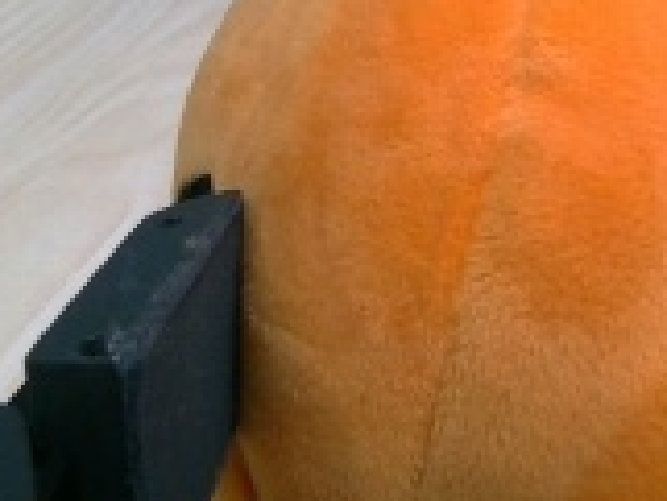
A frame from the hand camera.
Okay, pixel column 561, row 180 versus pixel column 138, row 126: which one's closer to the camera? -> pixel column 561, row 180
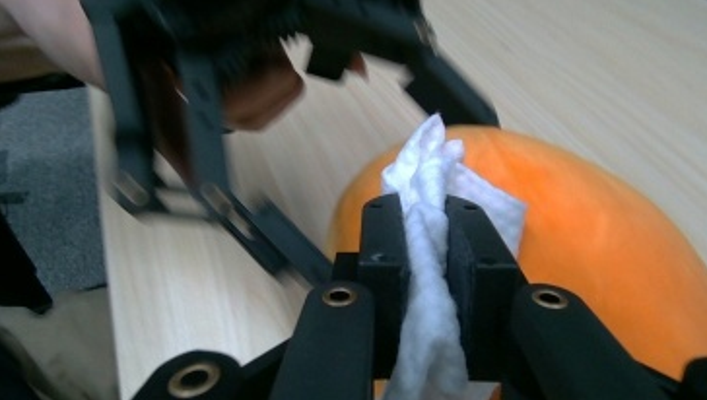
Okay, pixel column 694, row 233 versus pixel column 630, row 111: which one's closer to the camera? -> pixel column 694, row 233
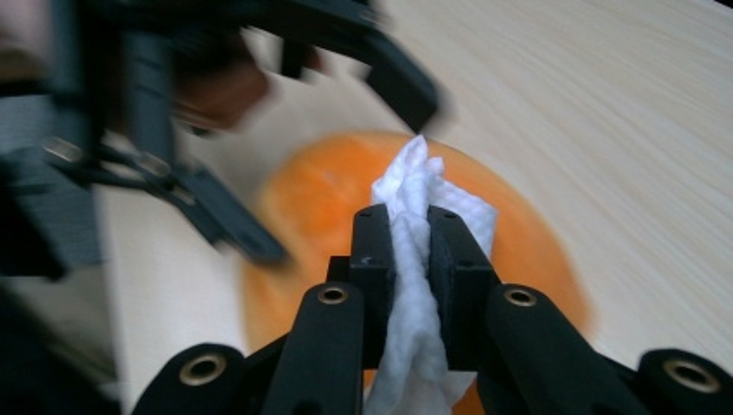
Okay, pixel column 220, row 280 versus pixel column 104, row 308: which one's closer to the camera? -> pixel column 220, row 280
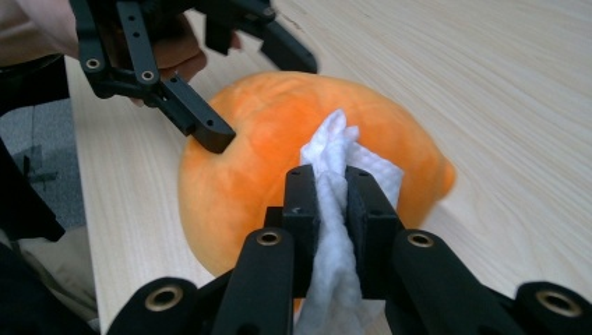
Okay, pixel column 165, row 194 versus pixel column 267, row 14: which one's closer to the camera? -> pixel column 267, row 14
